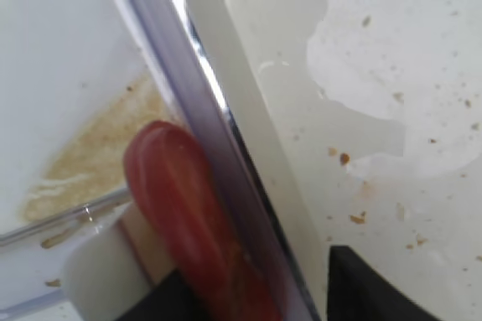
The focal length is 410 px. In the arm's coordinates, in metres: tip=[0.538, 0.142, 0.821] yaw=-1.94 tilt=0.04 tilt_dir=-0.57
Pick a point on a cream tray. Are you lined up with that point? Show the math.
Cream tray: pixel (436, 100)
Going straight down, the gripper lands at: (269, 222)
Offset right in the picture: about 0.057 m
Offset up in the picture: about 0.046 m
Picture right, in the arm's axes = (cos(yaw), sin(yaw)) = (cos(-1.94), sin(-1.94)) = (-0.361, -0.933)
Picture up, in the arm's axes = (-sin(yaw), cos(yaw)) = (0.933, -0.361)
Move = offset right * picture right + offset up * picture up = 0.057 * (-0.361, -0.933) + 0.046 * (0.933, -0.361) = (0.022, -0.070) m
Target = tip + move = (0.538, 0.142) + (0.022, -0.070) = (0.560, 0.072) m
Length of the move = sqrt(0.022^2 + (-0.070)^2) = 0.073 m
Lined up (within 0.02 m)? 0.073 >= 0.02, so no
